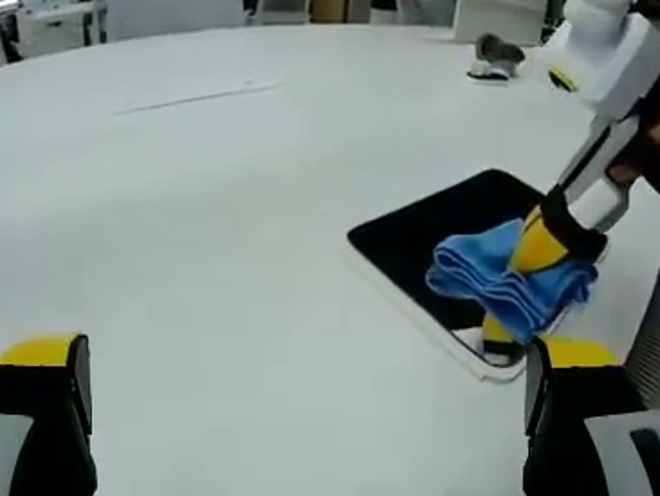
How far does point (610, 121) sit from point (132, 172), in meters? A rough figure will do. 0.43 m
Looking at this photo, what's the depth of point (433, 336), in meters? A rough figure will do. 0.24 m
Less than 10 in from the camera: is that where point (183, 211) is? No
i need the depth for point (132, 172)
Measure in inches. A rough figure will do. 14 in
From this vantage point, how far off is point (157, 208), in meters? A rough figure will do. 0.32 m
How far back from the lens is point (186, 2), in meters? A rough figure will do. 0.98 m
